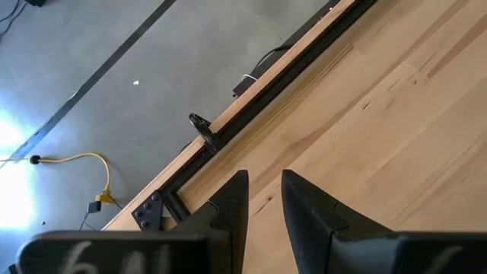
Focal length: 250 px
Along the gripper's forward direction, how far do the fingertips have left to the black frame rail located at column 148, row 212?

241 mm

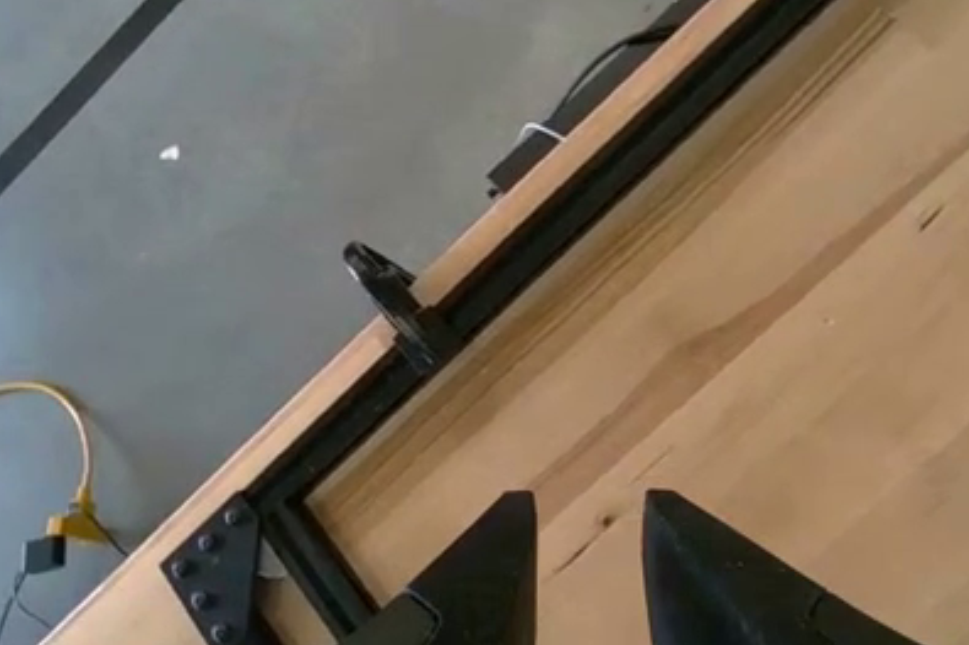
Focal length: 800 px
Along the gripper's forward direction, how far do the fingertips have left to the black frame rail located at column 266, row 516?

260 mm

